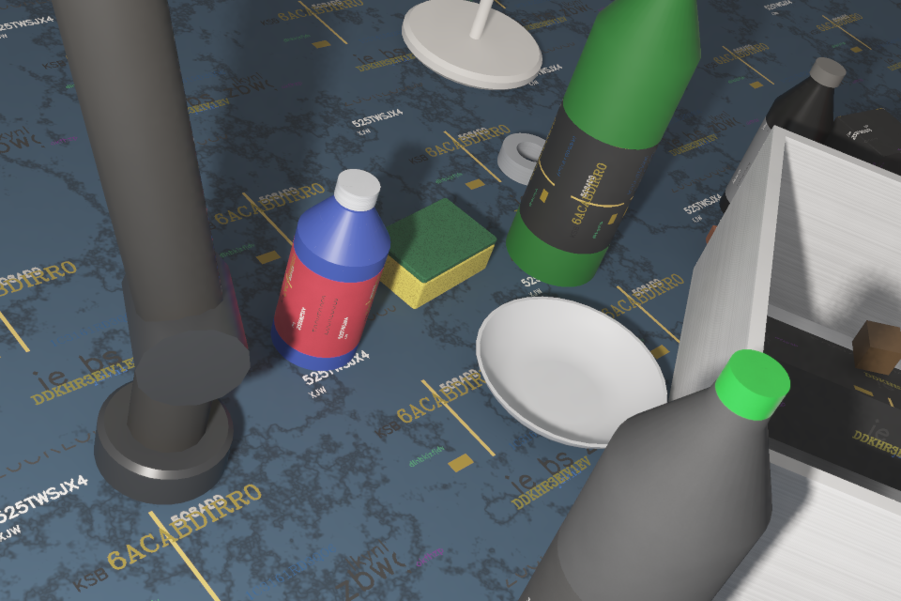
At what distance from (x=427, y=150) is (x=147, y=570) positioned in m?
0.540

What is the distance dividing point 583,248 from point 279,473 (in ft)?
1.150

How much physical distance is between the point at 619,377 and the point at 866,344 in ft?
0.647

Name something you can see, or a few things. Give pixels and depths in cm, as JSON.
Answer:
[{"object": "bowl", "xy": [567, 369], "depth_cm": 97.3}, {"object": "bottle", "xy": [331, 276], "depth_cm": 83.5}]

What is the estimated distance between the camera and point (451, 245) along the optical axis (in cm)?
99.5

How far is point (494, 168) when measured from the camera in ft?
3.795

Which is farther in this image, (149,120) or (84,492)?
(84,492)

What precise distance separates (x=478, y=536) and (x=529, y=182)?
340 mm

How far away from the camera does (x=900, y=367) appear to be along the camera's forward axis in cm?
110.3

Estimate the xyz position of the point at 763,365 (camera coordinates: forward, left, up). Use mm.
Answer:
(552, -146, -30)

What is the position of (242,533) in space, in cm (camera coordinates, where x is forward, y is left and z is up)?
(77.8, 13.6, -15.3)

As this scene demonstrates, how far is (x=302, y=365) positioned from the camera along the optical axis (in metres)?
0.897

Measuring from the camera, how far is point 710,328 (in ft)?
3.076

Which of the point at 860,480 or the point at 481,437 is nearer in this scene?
the point at 481,437

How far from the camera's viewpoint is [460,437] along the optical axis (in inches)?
35.14

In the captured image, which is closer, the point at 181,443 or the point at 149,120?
the point at 149,120

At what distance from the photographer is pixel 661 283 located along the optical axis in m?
1.099

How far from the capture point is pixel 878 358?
95.0cm
